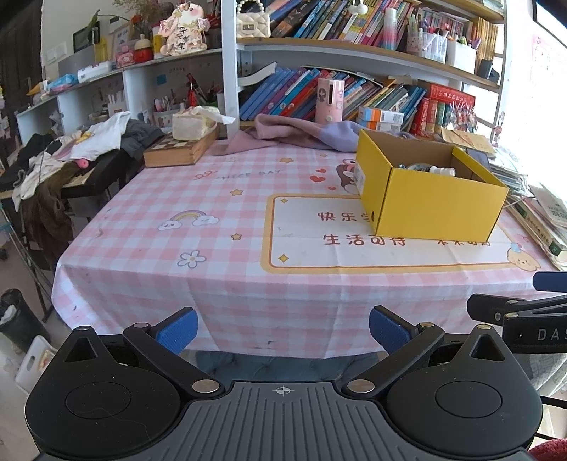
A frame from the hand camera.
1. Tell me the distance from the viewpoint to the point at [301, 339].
around 40.0 cm
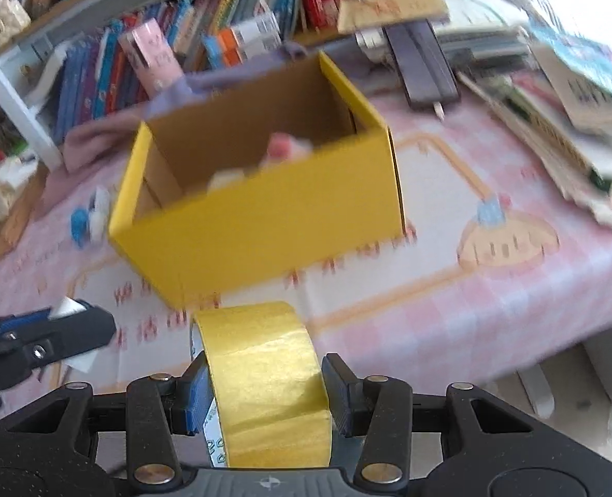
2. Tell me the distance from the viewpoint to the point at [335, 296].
around 34.2 cm
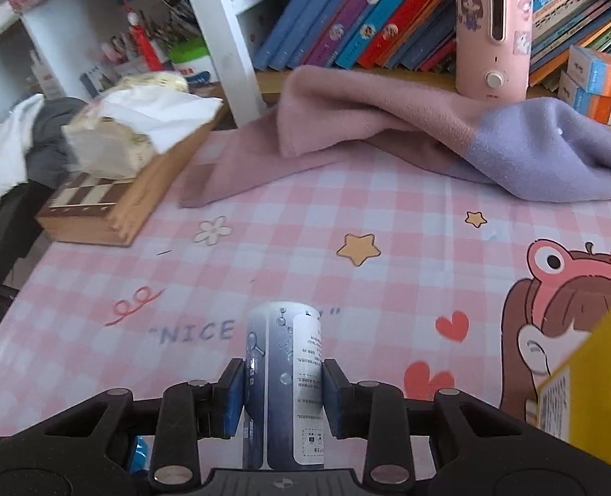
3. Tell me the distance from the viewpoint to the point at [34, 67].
around 59.6 cm
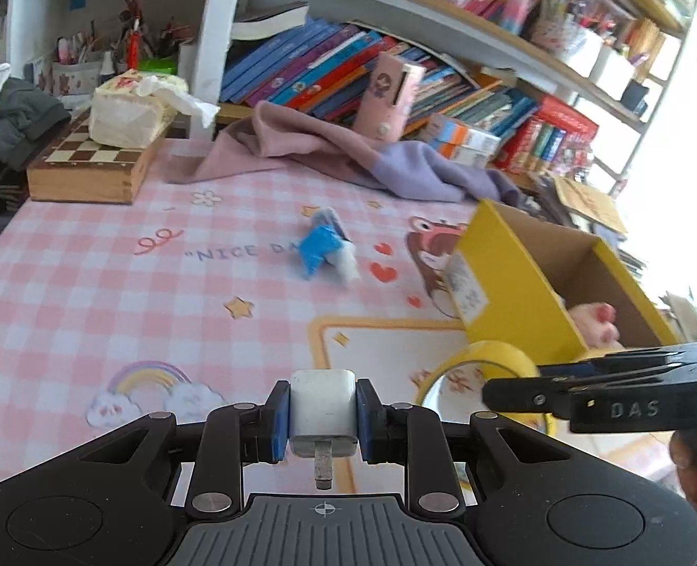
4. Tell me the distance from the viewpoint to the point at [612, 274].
around 45.8 cm
